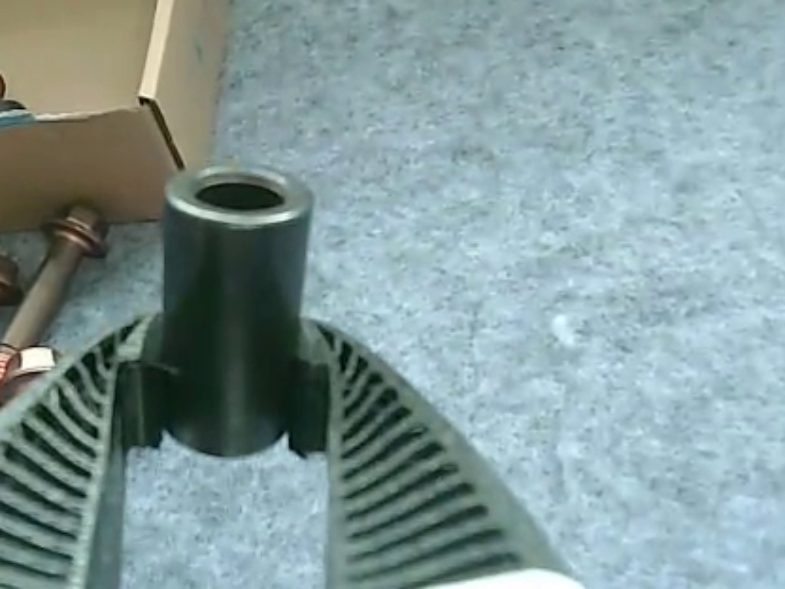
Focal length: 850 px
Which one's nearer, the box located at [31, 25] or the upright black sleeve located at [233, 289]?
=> The upright black sleeve.
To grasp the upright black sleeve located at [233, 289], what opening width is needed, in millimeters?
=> It's about 17 mm across.
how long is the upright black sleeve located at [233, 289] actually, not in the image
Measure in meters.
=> 0.038 m, roughly.
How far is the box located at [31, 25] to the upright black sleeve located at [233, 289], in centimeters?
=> 26.2 cm or so.
